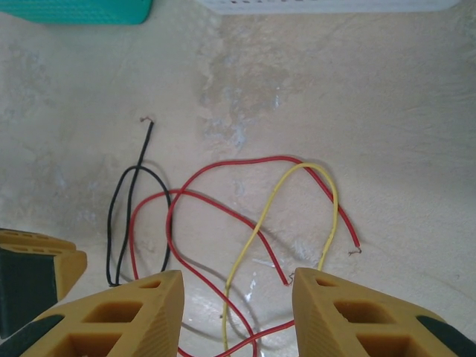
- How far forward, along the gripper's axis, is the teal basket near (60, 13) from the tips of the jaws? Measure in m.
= 0.279
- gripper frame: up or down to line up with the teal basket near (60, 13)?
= up
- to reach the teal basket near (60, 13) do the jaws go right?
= Nope
